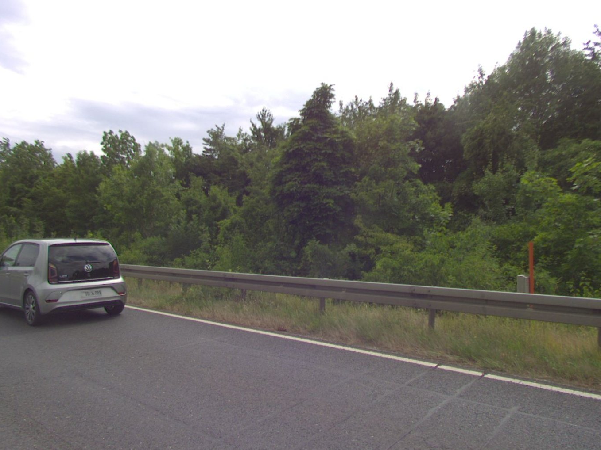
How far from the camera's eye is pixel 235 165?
29238mm

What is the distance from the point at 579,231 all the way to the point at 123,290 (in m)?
10.0

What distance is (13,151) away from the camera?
43.2 meters

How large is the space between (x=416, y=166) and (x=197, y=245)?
8.20 metres

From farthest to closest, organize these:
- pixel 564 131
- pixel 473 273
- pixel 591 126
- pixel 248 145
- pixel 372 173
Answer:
pixel 248 145 → pixel 564 131 → pixel 591 126 → pixel 372 173 → pixel 473 273

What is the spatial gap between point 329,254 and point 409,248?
6.38 feet

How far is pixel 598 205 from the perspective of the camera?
10.1 metres

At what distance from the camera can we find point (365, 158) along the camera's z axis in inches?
563

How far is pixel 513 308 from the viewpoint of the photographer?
5398 mm

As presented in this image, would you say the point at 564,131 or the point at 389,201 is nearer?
the point at 389,201

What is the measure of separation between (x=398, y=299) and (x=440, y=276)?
2.82 m

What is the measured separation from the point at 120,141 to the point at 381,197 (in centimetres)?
2827

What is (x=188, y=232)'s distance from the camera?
15.8m

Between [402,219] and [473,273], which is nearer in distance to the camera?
[473,273]

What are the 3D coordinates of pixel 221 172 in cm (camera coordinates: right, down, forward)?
(-572, -373, 3183)

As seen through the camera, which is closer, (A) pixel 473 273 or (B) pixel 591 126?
(A) pixel 473 273

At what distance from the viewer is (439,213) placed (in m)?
12.2

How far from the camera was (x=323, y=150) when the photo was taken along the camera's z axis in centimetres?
1223

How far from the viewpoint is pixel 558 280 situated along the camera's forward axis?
879 centimetres

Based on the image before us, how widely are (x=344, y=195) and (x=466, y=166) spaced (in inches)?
671

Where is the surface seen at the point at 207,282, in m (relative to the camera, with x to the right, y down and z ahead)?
(-1.91, 1.15, 9.01)

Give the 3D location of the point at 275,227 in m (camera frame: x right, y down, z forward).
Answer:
(-0.95, 0.10, 16.47)

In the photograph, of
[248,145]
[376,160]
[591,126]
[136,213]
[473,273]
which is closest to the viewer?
[473,273]
